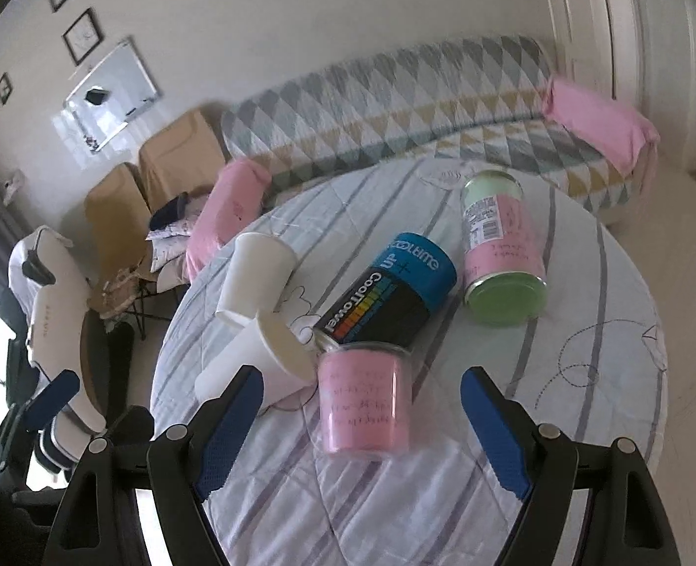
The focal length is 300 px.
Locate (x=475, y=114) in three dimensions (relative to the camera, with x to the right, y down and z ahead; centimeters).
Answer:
(55.8, -75.5, 111.7)

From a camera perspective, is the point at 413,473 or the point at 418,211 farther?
the point at 418,211

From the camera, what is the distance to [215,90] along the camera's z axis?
1.14 meters

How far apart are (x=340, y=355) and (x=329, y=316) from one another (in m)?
0.03

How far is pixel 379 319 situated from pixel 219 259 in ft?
1.03

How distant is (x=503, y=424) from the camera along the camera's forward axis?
7.2 centimetres

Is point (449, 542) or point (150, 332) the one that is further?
point (150, 332)

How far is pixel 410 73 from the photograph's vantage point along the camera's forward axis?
104.0 cm

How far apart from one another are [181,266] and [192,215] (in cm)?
23.2

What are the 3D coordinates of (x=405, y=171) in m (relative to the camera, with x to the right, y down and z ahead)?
(0.081, -0.161, 0.411)

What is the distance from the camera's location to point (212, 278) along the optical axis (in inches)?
15.61

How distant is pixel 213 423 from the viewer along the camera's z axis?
76 millimetres

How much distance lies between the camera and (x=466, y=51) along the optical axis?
3.179ft

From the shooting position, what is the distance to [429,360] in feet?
0.74

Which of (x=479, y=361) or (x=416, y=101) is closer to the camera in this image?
(x=479, y=361)

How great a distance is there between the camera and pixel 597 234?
23.5 cm

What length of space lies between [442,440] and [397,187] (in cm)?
31.3
